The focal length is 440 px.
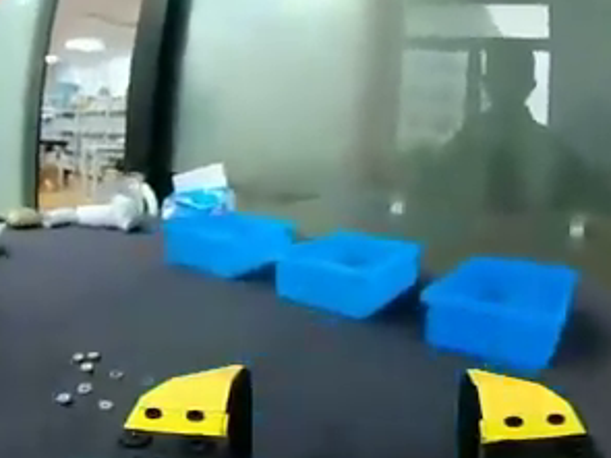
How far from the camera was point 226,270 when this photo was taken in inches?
20.57

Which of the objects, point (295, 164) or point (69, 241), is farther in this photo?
point (295, 164)

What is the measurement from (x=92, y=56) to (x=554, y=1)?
148.3cm

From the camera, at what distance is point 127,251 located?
59.4 centimetres

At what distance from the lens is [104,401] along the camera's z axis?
9.61 inches

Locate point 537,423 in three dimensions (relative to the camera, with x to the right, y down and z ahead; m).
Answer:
(0.045, 0.042, 0.075)

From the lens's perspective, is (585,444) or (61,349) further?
(61,349)

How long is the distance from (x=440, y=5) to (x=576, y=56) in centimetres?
23.2

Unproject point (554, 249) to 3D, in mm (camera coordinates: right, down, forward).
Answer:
(354, 39, 560)

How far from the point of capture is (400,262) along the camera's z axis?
46.8 centimetres

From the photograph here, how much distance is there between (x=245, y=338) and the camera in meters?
0.37

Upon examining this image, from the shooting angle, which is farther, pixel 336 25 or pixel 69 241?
pixel 336 25

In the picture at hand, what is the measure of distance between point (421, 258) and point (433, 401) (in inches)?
16.76

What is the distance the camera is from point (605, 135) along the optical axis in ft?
1.61

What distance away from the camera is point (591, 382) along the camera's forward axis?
0.898ft

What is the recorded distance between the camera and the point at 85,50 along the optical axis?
1406 millimetres

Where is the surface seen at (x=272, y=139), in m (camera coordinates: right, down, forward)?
(-0.065, -0.169, 0.828)

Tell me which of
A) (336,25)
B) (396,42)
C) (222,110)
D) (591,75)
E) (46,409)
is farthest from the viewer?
(222,110)

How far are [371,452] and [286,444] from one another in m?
0.05

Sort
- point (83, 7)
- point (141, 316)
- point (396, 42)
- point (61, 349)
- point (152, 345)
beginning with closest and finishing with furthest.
point (61, 349)
point (152, 345)
point (141, 316)
point (396, 42)
point (83, 7)

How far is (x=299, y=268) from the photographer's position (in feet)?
1.47

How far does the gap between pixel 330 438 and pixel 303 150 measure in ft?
2.01

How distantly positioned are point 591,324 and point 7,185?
75.74 inches
